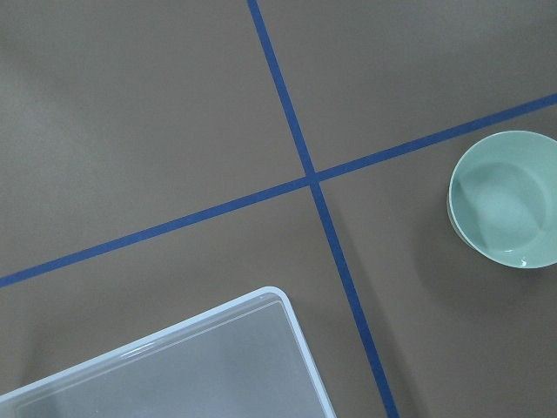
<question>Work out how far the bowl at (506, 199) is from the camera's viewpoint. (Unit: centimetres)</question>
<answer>38.4 cm</answer>
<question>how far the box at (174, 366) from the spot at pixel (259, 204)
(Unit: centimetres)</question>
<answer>17.6 cm</answer>
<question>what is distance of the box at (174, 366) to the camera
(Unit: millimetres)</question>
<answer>387 mm</answer>
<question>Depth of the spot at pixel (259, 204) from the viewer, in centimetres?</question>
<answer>40.4 cm</answer>
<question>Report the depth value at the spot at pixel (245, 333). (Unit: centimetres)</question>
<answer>38.5 cm</answer>
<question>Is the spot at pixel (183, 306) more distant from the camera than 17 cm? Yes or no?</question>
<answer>yes</answer>
